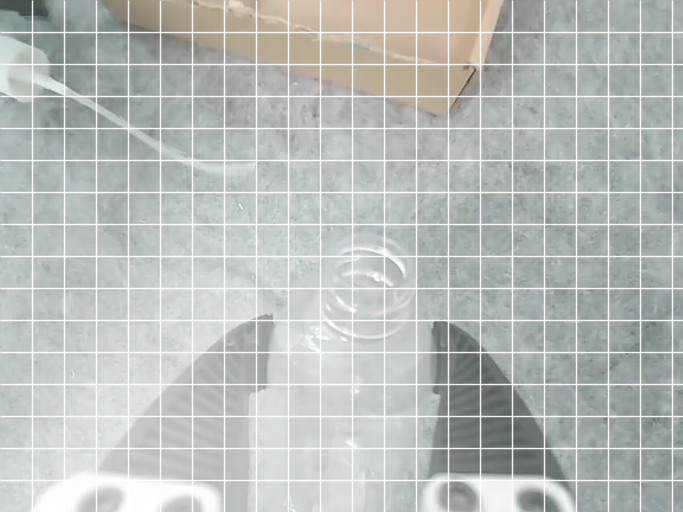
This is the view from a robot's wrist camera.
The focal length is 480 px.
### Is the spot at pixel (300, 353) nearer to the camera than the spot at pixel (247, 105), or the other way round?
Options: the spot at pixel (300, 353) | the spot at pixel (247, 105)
the spot at pixel (300, 353)

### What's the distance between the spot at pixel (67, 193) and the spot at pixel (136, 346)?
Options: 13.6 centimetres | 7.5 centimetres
7.5 centimetres

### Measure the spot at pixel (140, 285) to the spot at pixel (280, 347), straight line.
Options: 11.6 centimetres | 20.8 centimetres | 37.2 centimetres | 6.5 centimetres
11.6 centimetres

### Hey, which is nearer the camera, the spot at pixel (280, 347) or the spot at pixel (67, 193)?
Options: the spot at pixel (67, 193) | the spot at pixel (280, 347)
the spot at pixel (280, 347)

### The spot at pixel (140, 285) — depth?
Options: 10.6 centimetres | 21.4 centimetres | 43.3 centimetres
21.4 centimetres

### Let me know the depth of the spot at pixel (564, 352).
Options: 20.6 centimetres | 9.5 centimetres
20.6 centimetres

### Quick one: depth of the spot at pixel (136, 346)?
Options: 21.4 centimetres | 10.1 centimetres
21.4 centimetres

